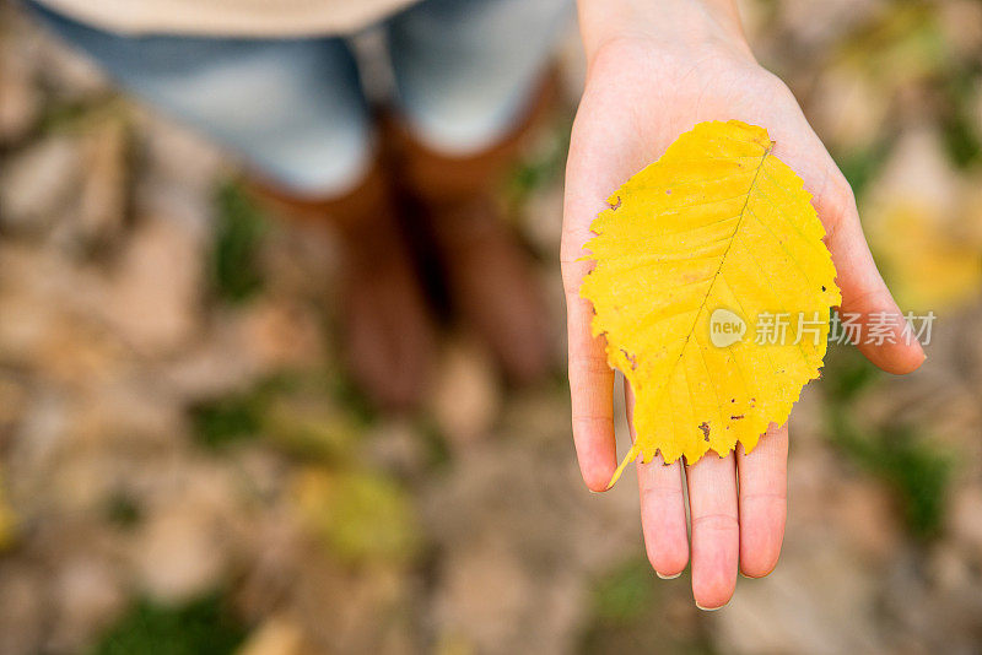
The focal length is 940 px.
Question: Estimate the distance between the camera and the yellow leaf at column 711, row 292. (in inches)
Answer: 11.8 inches

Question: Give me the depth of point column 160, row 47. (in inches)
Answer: 14.8 inches

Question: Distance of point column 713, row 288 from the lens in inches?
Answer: 11.8 inches

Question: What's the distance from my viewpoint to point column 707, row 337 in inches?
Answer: 11.7 inches

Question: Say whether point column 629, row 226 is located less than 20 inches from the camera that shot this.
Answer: Yes

